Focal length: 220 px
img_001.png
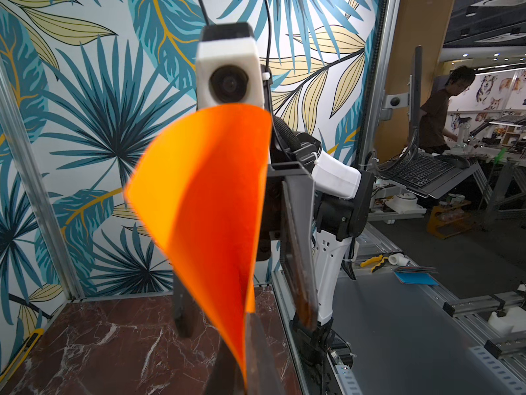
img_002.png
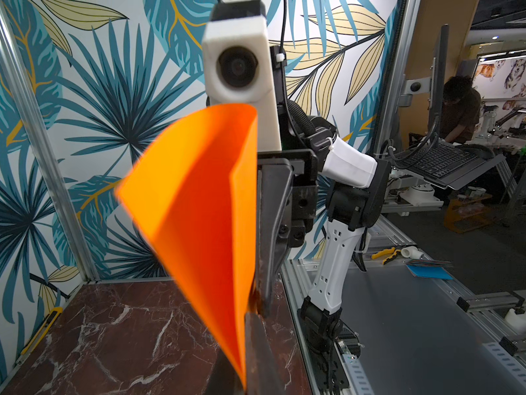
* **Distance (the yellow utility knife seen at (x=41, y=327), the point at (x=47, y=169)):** 44.0 cm
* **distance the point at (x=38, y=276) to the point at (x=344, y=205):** 86.2 cm
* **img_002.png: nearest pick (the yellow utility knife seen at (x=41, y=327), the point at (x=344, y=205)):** the point at (x=344, y=205)
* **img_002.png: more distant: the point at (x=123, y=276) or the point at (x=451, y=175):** the point at (x=123, y=276)
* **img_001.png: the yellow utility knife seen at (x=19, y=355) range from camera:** 53.7 cm
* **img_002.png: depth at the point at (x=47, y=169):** 61.4 cm
